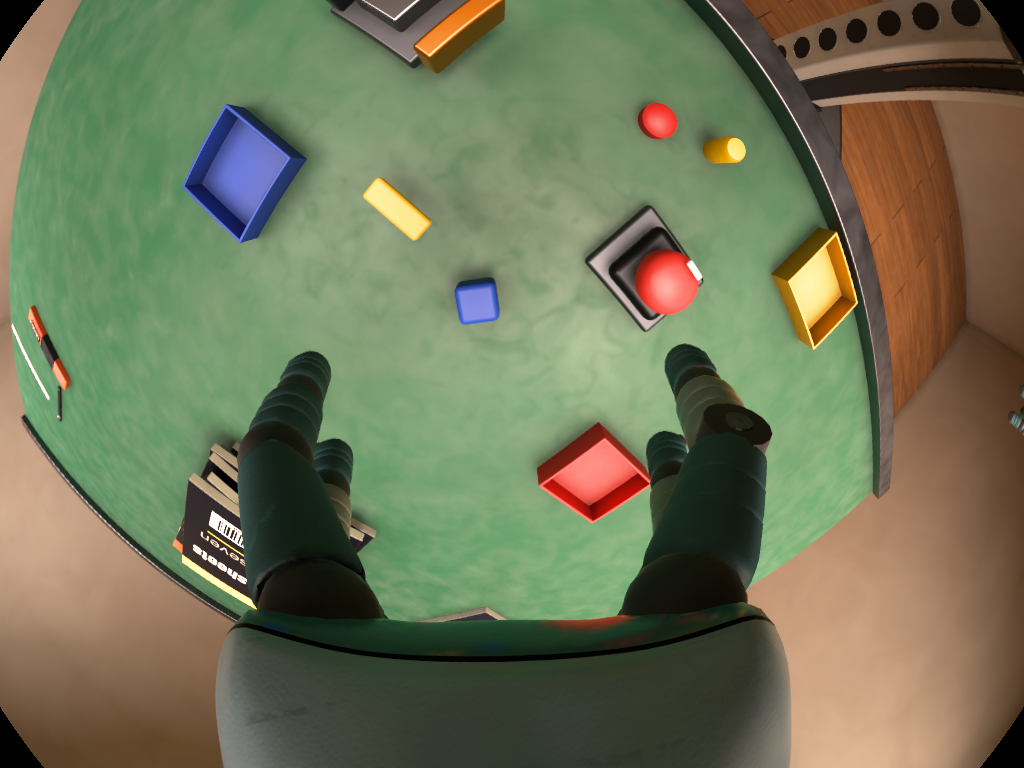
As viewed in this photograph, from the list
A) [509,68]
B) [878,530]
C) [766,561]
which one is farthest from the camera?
[878,530]

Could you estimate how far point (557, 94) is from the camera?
8.46 inches

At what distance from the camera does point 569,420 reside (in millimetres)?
359

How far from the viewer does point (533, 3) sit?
172mm

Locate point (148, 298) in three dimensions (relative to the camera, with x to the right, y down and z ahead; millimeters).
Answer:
(-425, -100, 266)

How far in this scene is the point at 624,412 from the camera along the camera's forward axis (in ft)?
1.17

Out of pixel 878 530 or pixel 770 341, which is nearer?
pixel 770 341

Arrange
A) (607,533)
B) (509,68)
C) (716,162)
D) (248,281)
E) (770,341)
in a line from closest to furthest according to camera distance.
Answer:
(509,68) < (716,162) < (248,281) < (770,341) < (607,533)

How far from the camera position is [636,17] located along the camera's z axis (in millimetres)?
175

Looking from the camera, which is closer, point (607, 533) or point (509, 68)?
point (509, 68)

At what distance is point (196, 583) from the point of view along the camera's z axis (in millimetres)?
604

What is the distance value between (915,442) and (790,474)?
2.13m

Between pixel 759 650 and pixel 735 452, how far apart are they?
0.139ft

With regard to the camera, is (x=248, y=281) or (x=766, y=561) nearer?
(x=248, y=281)

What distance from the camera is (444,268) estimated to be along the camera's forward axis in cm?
28.2

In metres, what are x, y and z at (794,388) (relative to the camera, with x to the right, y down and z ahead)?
(0.343, 0.005, 0.351)

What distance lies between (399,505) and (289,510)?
40.2cm

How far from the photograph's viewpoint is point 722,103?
0.21 m

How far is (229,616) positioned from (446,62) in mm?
1225

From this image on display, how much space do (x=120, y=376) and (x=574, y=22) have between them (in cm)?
68.9

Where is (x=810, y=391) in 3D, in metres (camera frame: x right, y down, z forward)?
(0.379, 0.010, 0.355)

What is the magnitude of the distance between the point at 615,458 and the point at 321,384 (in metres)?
0.34

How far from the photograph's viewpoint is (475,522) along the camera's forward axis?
0.43 meters
